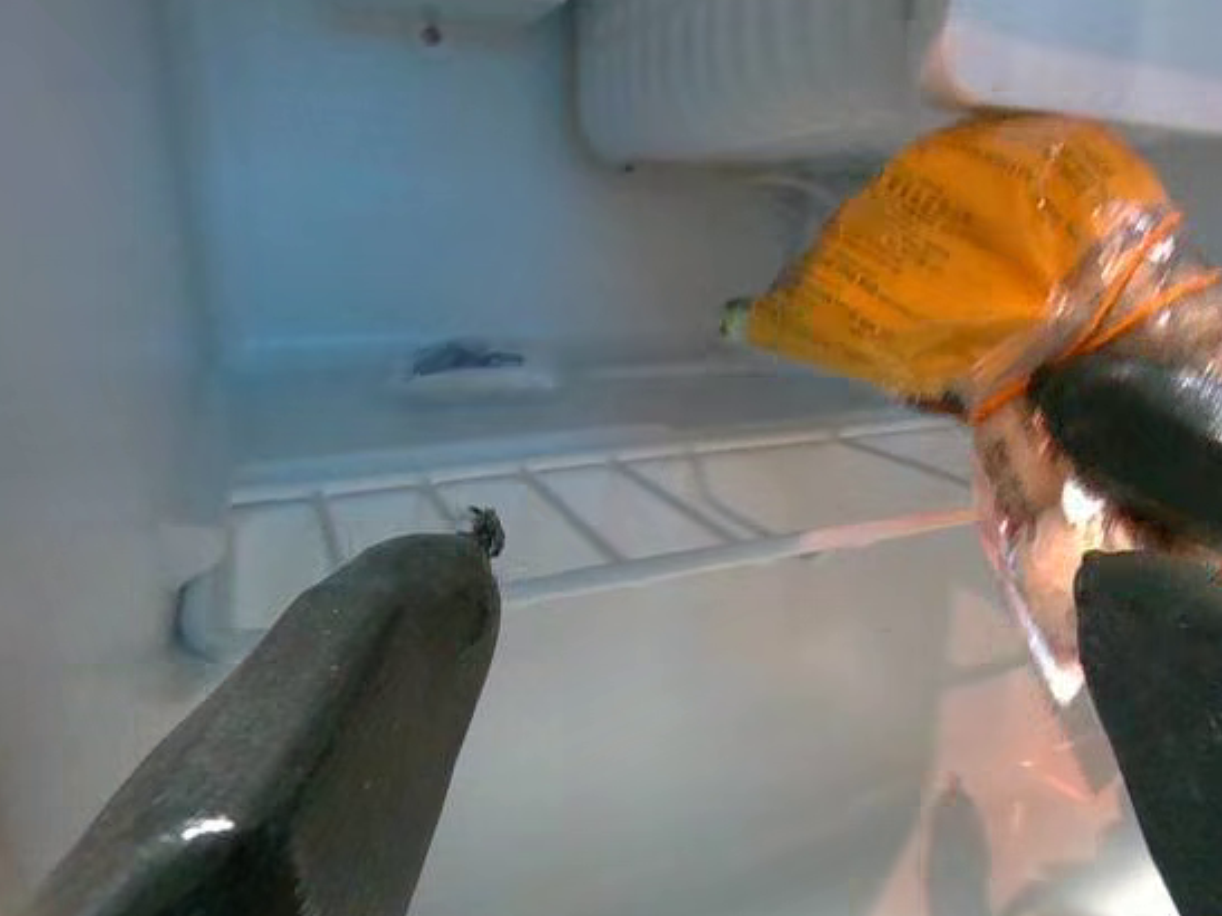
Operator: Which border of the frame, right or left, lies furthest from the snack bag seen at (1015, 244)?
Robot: Left.
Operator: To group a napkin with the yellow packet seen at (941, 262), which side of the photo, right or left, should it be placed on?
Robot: Right.
